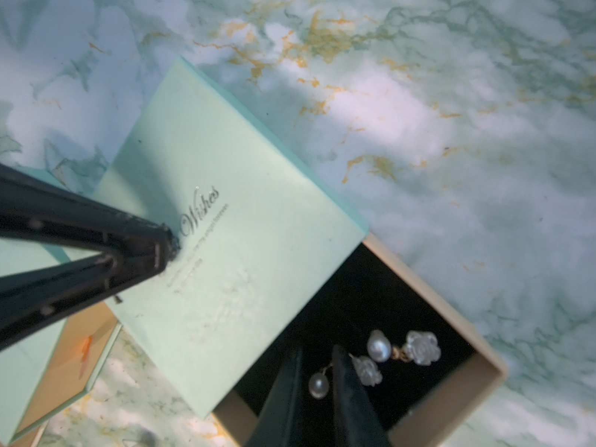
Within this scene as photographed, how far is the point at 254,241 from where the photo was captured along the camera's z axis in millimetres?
88

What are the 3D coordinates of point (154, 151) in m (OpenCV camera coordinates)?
(-0.054, -0.026, 0.098)

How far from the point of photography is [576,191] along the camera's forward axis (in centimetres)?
9.1

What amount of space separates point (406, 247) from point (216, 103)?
0.09 meters

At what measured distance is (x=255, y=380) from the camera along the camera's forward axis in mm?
103

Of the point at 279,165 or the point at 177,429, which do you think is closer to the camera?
the point at 279,165

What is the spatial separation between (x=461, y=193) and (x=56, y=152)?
218 millimetres

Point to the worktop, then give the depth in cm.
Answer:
(479, 155), 9.9 cm

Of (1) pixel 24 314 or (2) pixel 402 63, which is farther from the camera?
(2) pixel 402 63

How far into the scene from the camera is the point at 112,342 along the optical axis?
0.498ft

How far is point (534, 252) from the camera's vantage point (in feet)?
0.31

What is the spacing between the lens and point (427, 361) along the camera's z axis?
8.5 cm

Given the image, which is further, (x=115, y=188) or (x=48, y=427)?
(x=48, y=427)

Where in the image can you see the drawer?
(442,313)

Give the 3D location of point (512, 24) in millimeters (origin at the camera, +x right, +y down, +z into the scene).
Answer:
(86, -74, 94)

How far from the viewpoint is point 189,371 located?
97mm

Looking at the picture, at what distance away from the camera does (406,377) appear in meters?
0.09

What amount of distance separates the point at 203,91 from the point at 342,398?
0.10 meters

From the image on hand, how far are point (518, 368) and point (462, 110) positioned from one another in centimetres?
10.2
